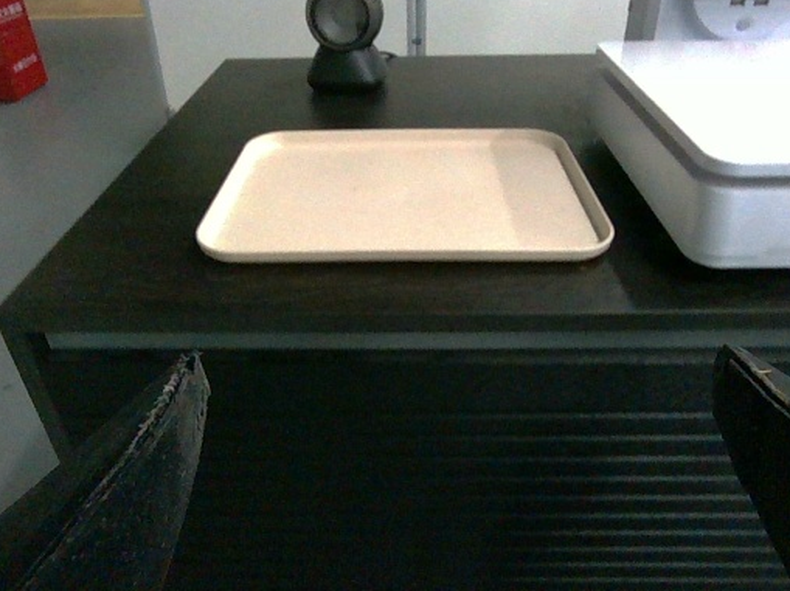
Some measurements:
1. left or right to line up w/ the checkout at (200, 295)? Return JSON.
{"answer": "left"}
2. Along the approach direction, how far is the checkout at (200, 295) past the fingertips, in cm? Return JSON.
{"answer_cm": 26.3}
